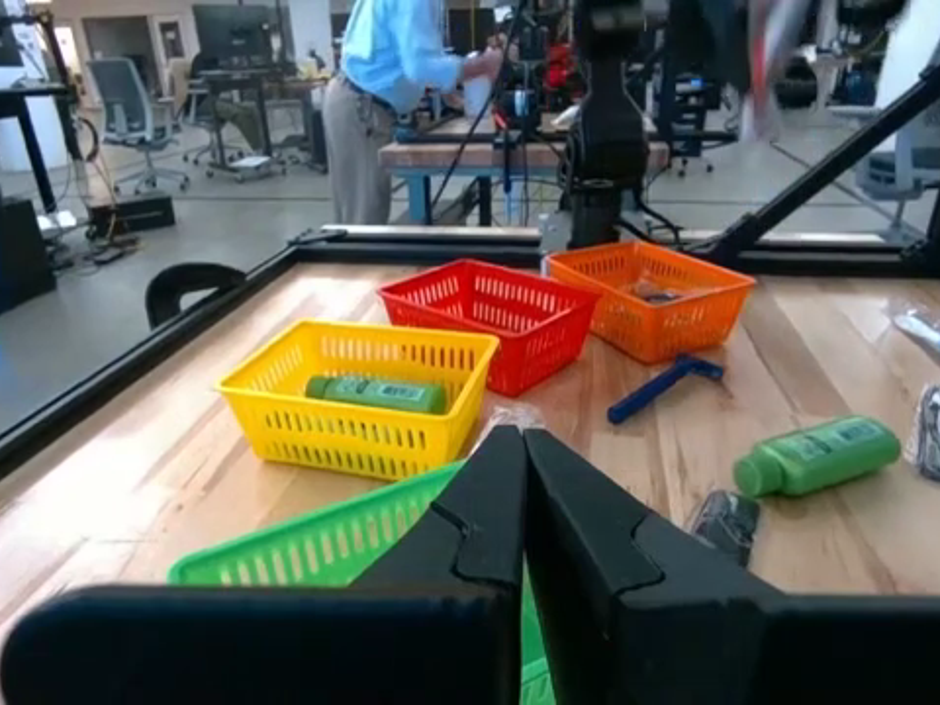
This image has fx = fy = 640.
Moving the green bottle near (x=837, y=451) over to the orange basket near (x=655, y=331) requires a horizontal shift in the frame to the left.
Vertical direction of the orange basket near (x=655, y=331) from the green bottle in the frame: up
